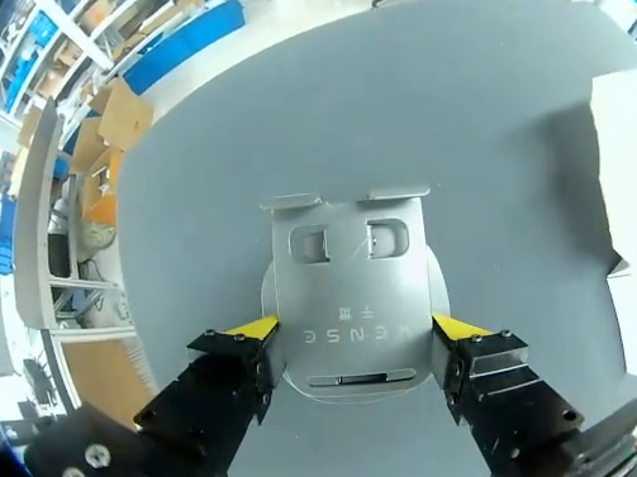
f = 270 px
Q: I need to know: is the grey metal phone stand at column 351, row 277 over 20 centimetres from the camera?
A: No.
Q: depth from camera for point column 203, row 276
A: 25.6 centimetres.
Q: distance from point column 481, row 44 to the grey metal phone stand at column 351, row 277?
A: 34.8 centimetres.
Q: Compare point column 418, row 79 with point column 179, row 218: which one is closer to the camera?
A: Point column 418, row 79.
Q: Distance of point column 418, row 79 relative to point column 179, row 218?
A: 30.8 centimetres.
